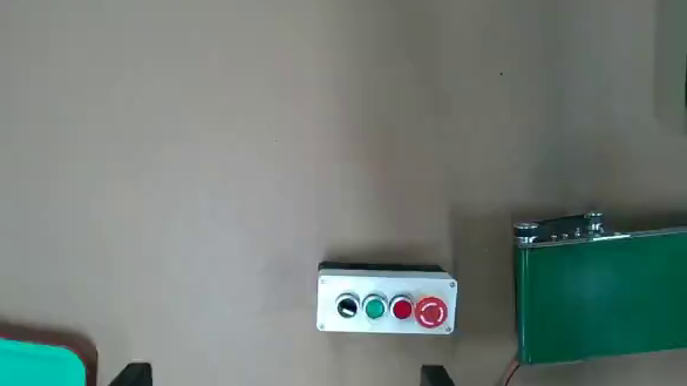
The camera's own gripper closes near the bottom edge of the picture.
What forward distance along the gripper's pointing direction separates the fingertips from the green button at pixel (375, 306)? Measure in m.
0.384 metres.
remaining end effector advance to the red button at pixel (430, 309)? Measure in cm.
37.6 centimetres.
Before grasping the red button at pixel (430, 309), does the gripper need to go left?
No.
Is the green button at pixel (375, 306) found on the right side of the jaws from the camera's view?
Yes.
